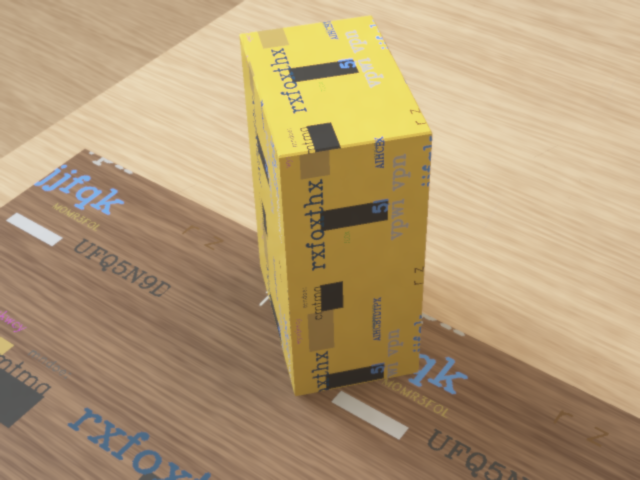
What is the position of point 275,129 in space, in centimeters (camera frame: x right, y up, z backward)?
(-1.8, 4.4, -41.1)

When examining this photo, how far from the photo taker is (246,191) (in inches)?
24.23

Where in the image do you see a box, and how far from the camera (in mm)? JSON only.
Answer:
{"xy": [338, 199], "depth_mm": 420}

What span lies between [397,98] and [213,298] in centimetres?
17.7

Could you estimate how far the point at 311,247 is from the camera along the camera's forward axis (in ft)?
1.424

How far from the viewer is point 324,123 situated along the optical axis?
1.355 ft

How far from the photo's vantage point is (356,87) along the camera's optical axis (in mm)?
431

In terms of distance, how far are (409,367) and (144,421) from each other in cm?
13.0

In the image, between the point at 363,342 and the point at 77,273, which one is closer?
the point at 363,342

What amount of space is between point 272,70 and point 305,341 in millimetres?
124

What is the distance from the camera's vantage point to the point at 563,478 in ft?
1.510

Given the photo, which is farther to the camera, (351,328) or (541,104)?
(541,104)

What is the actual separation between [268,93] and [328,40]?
48 mm

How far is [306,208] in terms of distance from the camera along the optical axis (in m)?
0.419

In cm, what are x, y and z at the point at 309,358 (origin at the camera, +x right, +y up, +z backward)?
(-0.5, -5.5, -48.1)

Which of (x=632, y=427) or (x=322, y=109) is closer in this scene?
(x=322, y=109)

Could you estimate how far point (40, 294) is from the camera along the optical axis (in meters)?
0.554

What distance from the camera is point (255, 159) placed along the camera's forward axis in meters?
0.491
